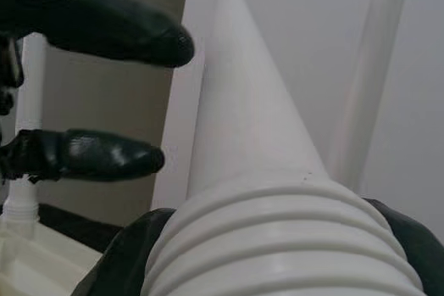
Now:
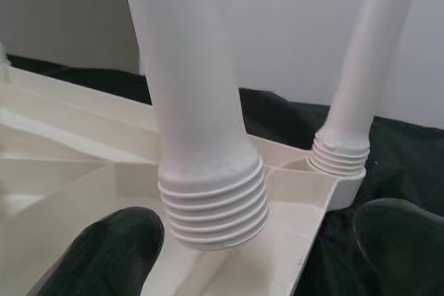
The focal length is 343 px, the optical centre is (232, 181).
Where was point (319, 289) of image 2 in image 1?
out of view
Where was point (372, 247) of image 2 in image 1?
on the gripper
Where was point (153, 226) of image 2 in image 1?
on the gripper
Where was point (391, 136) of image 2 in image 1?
out of view
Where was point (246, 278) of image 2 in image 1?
out of view
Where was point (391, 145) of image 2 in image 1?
out of view
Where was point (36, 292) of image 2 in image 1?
on the gripper
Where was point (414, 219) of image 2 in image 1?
on the gripper
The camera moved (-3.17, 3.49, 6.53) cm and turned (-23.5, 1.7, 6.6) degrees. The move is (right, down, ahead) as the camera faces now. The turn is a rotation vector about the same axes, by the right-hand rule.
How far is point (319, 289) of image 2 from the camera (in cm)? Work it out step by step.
In image 1: out of view, so can't triangulate
Depth by eye ≈ 19.8 cm
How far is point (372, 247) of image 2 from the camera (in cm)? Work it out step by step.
In image 1: it moves with the camera, so can't triangulate
Depth by eye ≈ 9.1 cm
